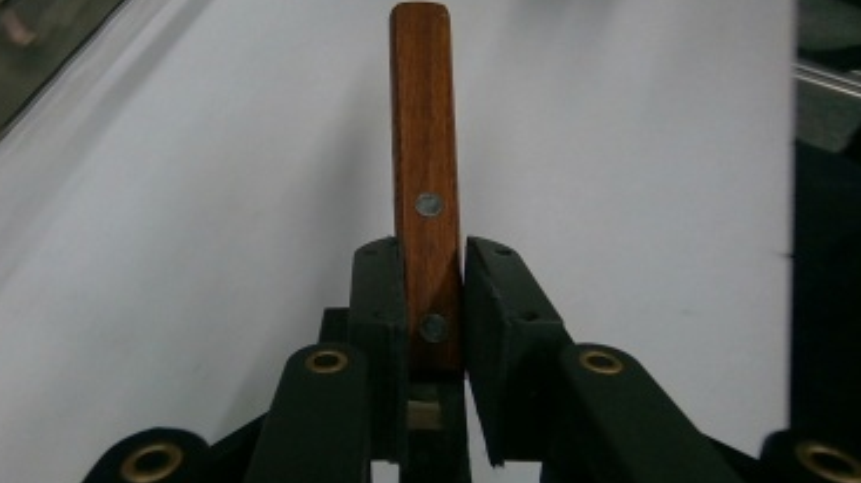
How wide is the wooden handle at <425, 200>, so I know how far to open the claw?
1.2 cm.
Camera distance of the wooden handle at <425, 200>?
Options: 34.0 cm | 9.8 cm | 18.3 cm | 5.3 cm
9.8 cm
